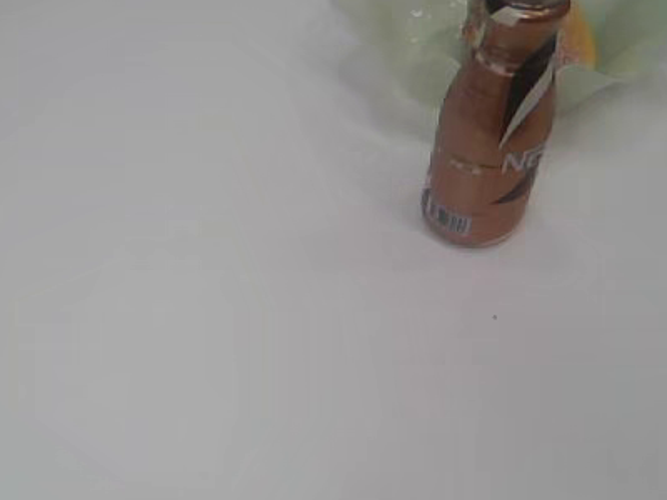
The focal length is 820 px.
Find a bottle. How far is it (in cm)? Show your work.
Pixel: (496, 117)
Opposite edges: (445, 103), (550, 126)
Span in pixels = √((550 - 445)² + (126 - 103)²) = 107 px
Actual span ≈ 5.4 cm
Distance = focal length · actual span / span in pixels = 820 · 5.4 / 107 = 41.4 cm
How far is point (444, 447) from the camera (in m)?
0.404
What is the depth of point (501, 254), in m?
0.479
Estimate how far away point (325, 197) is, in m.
0.514
